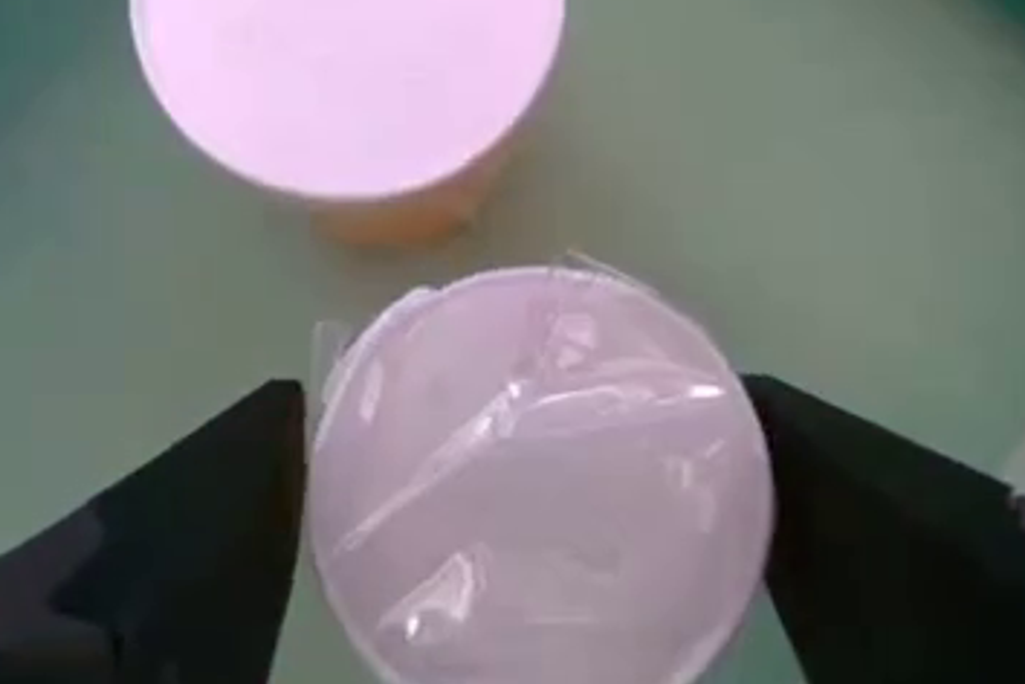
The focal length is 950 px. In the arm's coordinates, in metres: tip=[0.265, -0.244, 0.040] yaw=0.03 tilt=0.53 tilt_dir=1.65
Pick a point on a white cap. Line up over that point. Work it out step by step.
White cap: pixel (537, 505)
Going straight down, the gripper lands at: (540, 428)
Error right in the picture ≈ -0.002 m
Error up in the picture ≈ -0.007 m
Picture right, in the arm's axes = (cos(yaw), sin(yaw)) = (cos(0.03), sin(0.03)) = (1.000, 0.030)
Picture up, in the arm's axes = (-sin(yaw), cos(yaw)) = (-0.030, 1.000)
Move = error right × picture right + error up × picture up = -0.002 × (1.000, 0.030) + (-0.007) × (-0.030, 1.000) = (-0.002, -0.007) m
New position = tip + move = (0.265, -0.244) + (-0.002, -0.007) = (0.263, -0.251) m
Length of the move = √((-0.002)² + (-0.007)²) = 0.007 m
Lined up to begin with (within 0.02 m)? 0.007 < 0.02, so yes
